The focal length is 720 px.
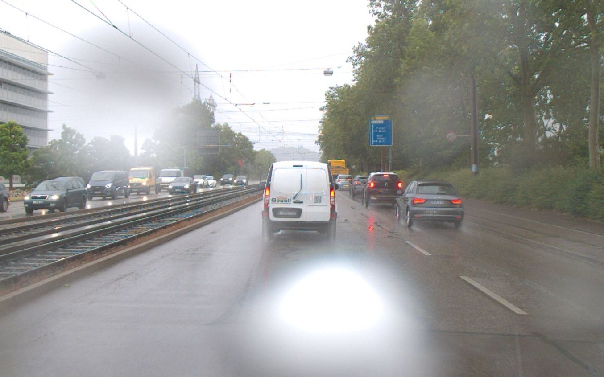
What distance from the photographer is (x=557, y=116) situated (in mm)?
38702

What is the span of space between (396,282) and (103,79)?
4492cm

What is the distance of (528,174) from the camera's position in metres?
33.1

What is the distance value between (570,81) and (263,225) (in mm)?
21622

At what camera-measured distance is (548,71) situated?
33583mm

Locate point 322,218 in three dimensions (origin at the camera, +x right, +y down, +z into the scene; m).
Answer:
(0.46, 0.63, 15.96)

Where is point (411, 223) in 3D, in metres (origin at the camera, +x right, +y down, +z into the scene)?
(3.32, 1.01, 21.97)

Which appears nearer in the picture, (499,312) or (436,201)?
(499,312)

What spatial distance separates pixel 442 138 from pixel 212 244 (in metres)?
37.7

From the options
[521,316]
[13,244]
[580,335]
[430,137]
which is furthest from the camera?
[430,137]

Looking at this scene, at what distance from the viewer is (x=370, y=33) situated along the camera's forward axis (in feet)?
194

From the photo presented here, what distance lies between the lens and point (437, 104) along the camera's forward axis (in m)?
49.6

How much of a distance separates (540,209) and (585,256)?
15.6 metres

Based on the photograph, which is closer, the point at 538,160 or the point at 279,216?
the point at 279,216

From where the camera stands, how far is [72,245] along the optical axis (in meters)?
18.4

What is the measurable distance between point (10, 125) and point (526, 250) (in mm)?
61222

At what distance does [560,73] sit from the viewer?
31310 mm

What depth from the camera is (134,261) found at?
39.4 ft

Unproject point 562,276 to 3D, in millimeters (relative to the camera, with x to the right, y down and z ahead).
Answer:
(4193, 1349, 11750)

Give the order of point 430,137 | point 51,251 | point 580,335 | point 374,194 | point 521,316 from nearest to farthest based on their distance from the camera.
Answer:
point 580,335
point 521,316
point 51,251
point 374,194
point 430,137

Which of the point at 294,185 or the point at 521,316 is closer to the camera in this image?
the point at 521,316

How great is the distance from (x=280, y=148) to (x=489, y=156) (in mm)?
43868

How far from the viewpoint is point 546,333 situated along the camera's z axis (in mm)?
7376
